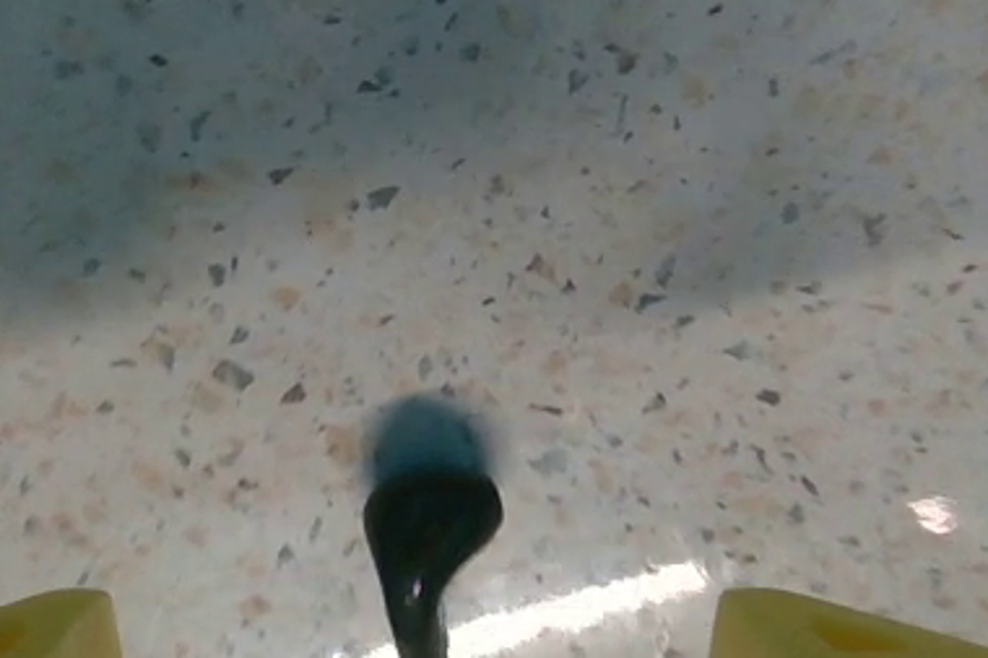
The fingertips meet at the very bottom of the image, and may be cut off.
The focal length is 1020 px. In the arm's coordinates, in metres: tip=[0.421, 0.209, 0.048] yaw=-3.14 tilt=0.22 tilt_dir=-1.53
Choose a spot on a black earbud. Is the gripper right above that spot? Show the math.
Black earbud: at (427, 534)
Going straight down, the gripper lands at: (414, 511)
Error right in the picture ≈ 0.001 m
Error up in the picture ≈ -0.003 m
Picture right, in the arm's axes = (cos(yaw), sin(yaw)) = (cos(-3.14), sin(-3.14)) = (-1.000, -0.002)
Picture up, in the arm's axes = (-sin(yaw), cos(yaw)) = (0.002, -1.000)
Move = error right × picture right + error up × picture up = 0.001 × (-1.000, -0.002) + (-0.003) × (0.002, -1.000) = (-0.001, 0.003) m
Target = tip + move = (0.421, 0.209) + (-0.001, 0.003) = (0.420, 0.212) m
Distance to move = √((-0.001)² + 0.003²) = 0.003 m
Lined up (within 0.02 m)? 0.003 < 0.02, so yes
